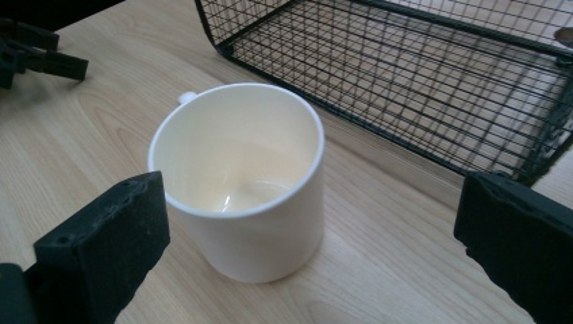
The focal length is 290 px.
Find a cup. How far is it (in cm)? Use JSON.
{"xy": [237, 147], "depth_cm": 18.9}
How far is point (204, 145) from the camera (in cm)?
17.3
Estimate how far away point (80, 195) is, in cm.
23.7
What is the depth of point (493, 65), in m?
0.29
